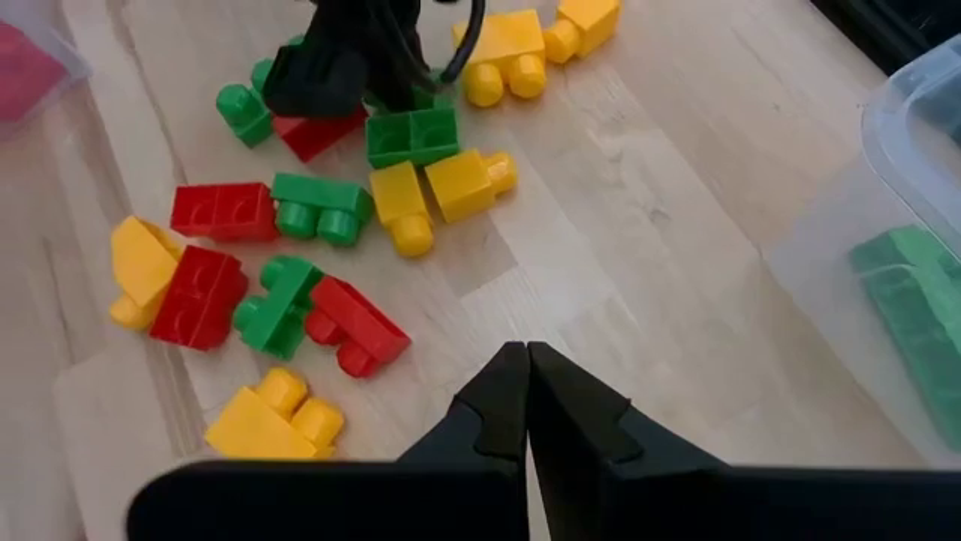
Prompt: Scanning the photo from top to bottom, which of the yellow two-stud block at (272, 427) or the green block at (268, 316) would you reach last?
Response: The yellow two-stud block.

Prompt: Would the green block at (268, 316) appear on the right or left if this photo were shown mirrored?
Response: Right.

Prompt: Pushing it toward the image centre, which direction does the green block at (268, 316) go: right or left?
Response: Right.

